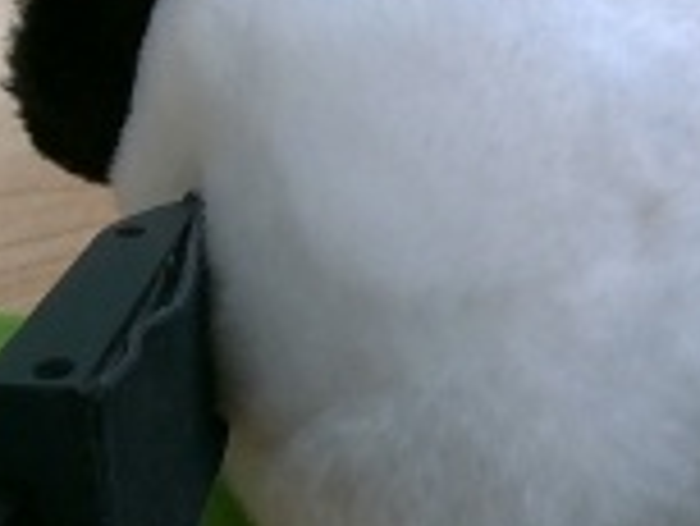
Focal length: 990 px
Prompt: Which of these two is further from the camera: the surface at column 368, row 473, the surface at column 89, row 313?
Response: The surface at column 368, row 473

Prompt: Which of these two is further from the camera: the surface at column 66, row 327, the surface at column 20, row 144?
Response: The surface at column 20, row 144

Prompt: please estimate depth for the surface at column 359, row 240
Use m. A rough figure will do.
Response: About 0.11m

